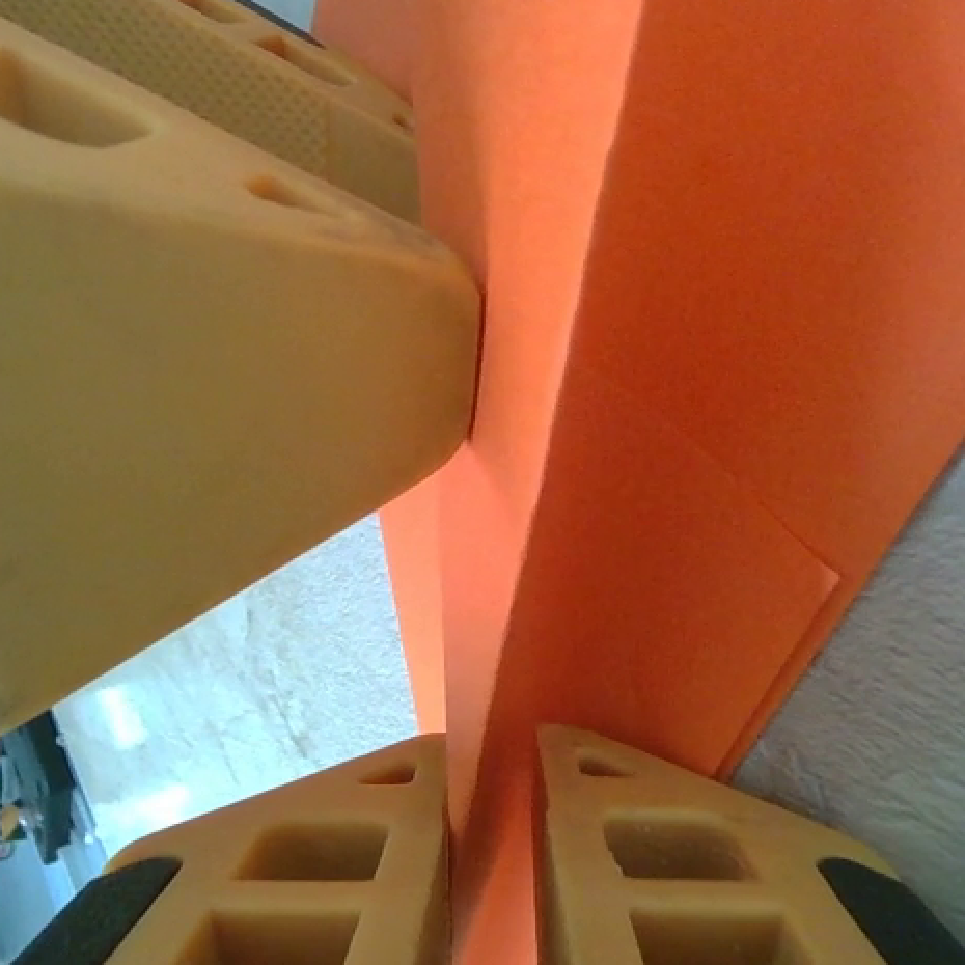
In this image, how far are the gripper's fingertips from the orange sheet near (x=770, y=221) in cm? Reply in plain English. Distance is 6.5 centimeters.
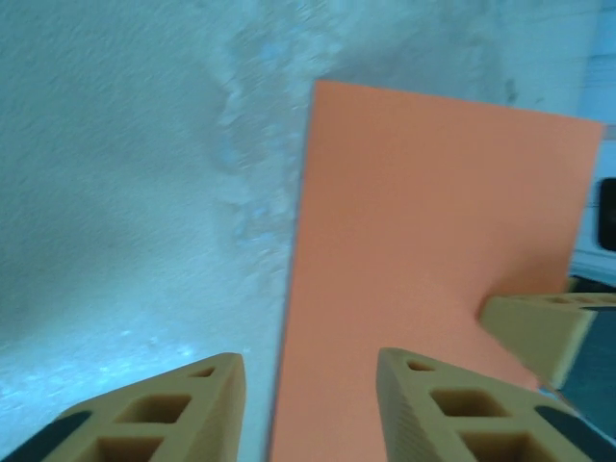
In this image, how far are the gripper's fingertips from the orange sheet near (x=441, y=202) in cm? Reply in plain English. Distance is 10.3 centimeters.
